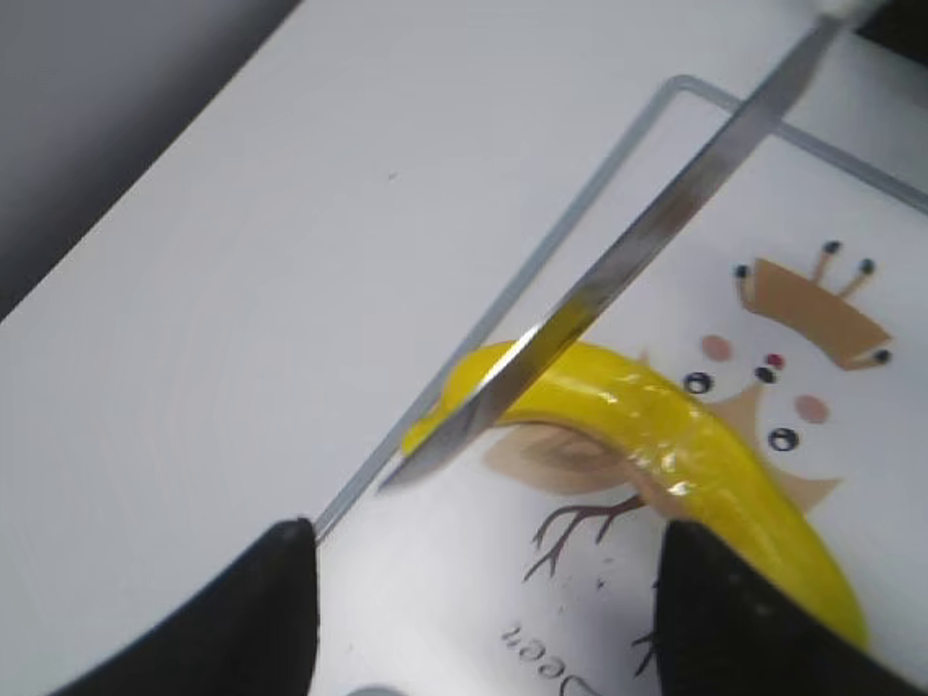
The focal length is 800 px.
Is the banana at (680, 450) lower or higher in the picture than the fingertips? Higher.
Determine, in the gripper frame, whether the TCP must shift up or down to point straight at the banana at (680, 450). Down.
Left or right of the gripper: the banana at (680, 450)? Right.
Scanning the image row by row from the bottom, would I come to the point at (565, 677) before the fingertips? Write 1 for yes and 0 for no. 1.
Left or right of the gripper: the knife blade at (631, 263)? Right.
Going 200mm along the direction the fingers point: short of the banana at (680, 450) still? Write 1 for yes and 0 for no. 0
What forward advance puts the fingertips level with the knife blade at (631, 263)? 23.7cm.
